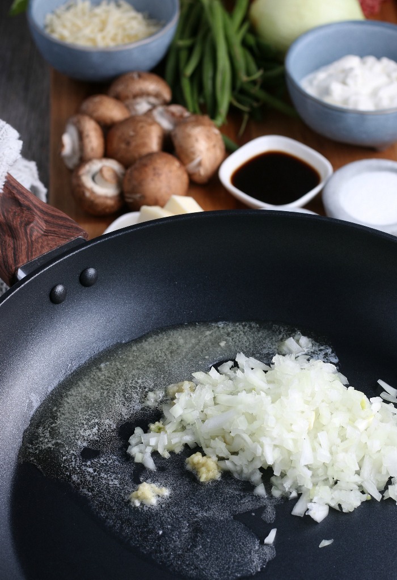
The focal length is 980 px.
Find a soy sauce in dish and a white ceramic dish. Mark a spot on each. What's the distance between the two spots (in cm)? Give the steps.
Soy sauce in dish: at (275, 177), depth ≈ 70.3 cm
White ceramic dish: at (274, 147), depth ≈ 71.8 cm
Offset across the image ≈ 2.4 cm
Depth offset = 71.8 - 70.3 = 1.5 cm
Total distance = √(offset across the image² + depth offset²) = √(2.4² + 1.5²) = 2.8 cm
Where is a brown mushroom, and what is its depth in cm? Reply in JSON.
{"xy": [199, 147], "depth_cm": 68.5}
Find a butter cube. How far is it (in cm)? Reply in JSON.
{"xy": [182, 205], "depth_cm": 63.7}
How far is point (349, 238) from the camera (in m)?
0.59
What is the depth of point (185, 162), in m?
0.69
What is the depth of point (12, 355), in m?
0.56
